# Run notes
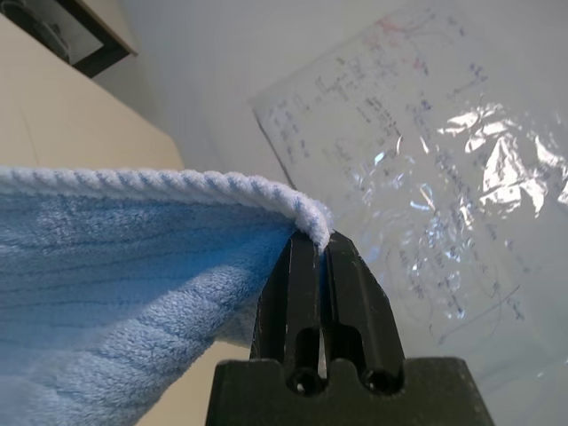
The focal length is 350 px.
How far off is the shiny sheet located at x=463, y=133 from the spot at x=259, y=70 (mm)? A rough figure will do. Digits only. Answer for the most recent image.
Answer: 852
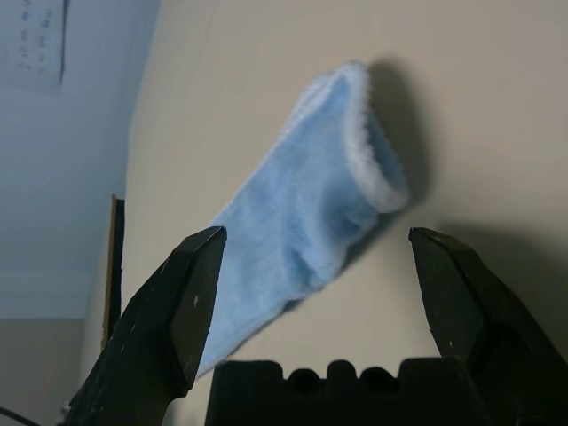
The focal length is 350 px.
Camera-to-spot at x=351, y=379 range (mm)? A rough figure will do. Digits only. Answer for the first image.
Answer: 64
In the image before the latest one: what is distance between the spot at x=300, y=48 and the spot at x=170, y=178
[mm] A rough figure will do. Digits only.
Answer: 1502
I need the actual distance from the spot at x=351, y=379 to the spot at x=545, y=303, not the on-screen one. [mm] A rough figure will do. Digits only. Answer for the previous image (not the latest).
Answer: 1339
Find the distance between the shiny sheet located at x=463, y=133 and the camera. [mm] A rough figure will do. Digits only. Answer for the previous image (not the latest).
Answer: 1248
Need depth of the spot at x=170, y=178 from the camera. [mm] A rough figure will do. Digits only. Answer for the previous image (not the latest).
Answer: 129
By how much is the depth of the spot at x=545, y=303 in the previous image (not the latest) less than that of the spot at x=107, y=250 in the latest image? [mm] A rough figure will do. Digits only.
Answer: 309
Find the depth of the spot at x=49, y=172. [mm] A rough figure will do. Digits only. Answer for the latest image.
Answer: 1692
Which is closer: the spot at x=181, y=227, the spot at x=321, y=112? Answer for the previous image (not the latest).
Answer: spot at x=181, y=227
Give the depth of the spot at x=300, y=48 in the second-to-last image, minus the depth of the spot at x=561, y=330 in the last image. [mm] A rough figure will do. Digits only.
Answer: 1369
